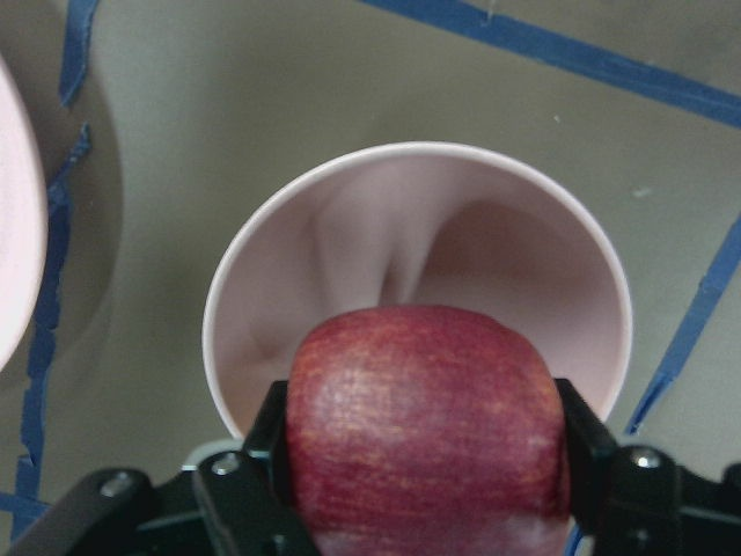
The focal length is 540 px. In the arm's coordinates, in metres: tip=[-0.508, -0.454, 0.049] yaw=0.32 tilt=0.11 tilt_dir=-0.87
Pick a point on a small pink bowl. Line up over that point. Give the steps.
Small pink bowl: at (347, 232)
Going straight down, the gripper lands at: (418, 407)
Offset right in the picture ~ -0.021 m
Offset up in the picture ~ 0.042 m
Picture right, in the arm's axes = (cos(yaw), sin(yaw)) = (cos(0.32), sin(0.32)) = (0.949, 0.315)
Picture up, in the arm's axes = (-sin(yaw), cos(yaw)) = (-0.315, 0.949)
Move = offset right * picture right + offset up * picture up = -0.021 * (0.949, 0.315) + 0.042 * (-0.315, 0.949) = (-0.033, 0.033) m
Target = tip + move = (-0.508, -0.454) + (-0.033, 0.033) = (-0.541, -0.421) m
Length of the move = sqrt((-0.033)**2 + 0.033**2) = 0.047 m
Lined up already (within 0.02 m)? 0.047 >= 0.02, so no
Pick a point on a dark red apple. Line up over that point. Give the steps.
Dark red apple: at (422, 429)
Going straight down, the gripper lands at: (418, 407)
Offset right in the picture ~ -0.003 m
Offset up in the picture ~ 0.018 m (measured parallel to the ground, though from here the point appears below the landing spot)
Picture right, in the arm's axes = (cos(yaw), sin(yaw)) = (cos(0.32), sin(0.32)) = (0.949, 0.315)
Picture up, in the arm's axes = (-sin(yaw), cos(yaw)) = (-0.315, 0.949)
Move = offset right * picture right + offset up * picture up = -0.003 * (0.949, 0.315) + 0.018 * (-0.315, 0.949) = (-0.009, 0.016) m
Target = tip + move = (-0.508, -0.454) + (-0.009, 0.016) = (-0.517, -0.438) m
Length of the move = sqrt((-0.009)**2 + 0.016**2) = 0.018 m
Lined up already (within 0.02 m)? 0.018 < 0.02, so yes
